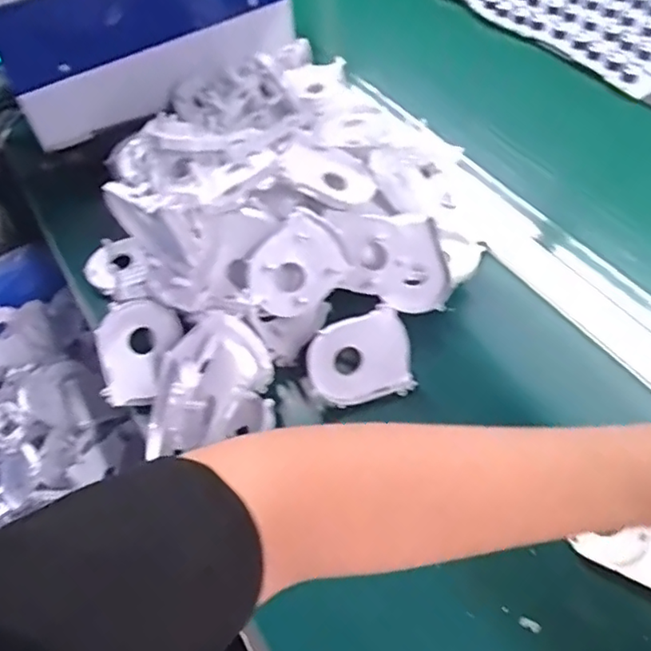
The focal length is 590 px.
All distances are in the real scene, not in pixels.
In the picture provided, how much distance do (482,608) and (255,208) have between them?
0.33 m

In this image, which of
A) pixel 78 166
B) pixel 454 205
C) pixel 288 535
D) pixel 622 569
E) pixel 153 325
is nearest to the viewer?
pixel 288 535

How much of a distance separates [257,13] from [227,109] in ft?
0.49

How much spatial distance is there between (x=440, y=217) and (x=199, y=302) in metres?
0.24

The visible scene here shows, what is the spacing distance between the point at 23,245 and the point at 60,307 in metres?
0.09

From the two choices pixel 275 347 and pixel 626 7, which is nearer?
pixel 275 347

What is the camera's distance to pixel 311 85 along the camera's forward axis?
67.5 cm

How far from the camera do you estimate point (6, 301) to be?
79.3cm

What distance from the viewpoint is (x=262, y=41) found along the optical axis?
0.70 m

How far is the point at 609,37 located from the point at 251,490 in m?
0.74

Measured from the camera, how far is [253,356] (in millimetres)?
431

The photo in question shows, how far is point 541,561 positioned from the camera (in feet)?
1.26

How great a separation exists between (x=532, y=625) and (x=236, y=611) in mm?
217

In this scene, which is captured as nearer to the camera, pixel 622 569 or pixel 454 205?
pixel 622 569

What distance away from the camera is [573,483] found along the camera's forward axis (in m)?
0.27

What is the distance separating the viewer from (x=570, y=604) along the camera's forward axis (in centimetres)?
37.3

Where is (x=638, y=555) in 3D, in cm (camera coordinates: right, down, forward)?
(20.1, 14.8, 38.0)

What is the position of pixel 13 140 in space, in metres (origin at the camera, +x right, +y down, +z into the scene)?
(-0.378, -0.224, 0.709)

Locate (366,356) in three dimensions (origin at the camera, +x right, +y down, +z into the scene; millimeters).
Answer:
(32, 25, 467)

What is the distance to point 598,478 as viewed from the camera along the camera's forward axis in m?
0.27

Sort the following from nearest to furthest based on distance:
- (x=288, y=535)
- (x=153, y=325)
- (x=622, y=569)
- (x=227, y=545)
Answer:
(x=227, y=545)
(x=288, y=535)
(x=622, y=569)
(x=153, y=325)

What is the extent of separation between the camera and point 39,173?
633 mm
